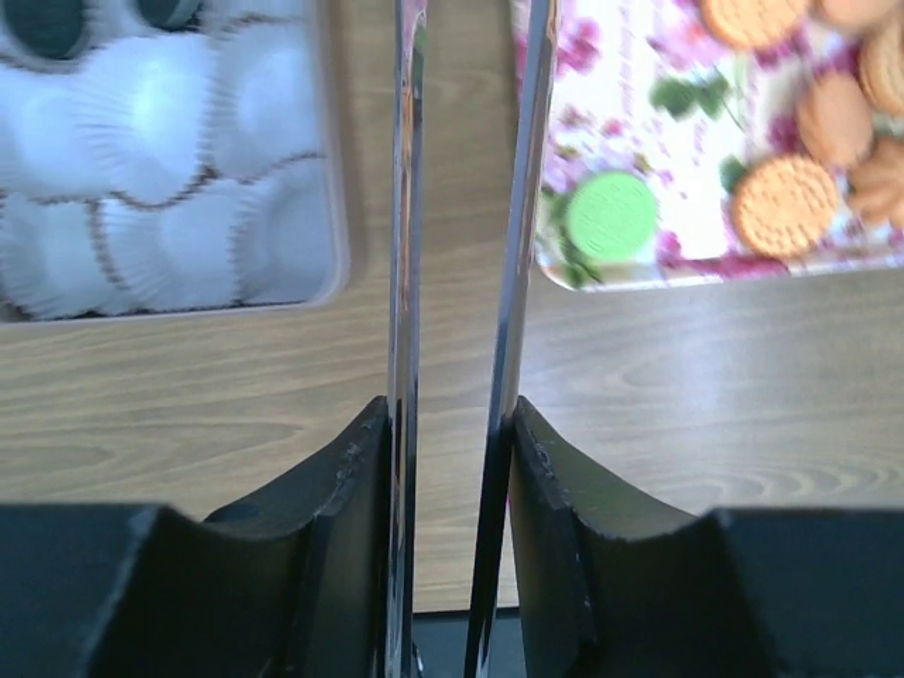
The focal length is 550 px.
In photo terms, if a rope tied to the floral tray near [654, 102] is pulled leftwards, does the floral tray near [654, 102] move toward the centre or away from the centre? toward the centre
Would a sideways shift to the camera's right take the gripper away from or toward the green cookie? toward
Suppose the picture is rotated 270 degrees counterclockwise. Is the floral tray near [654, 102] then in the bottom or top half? bottom
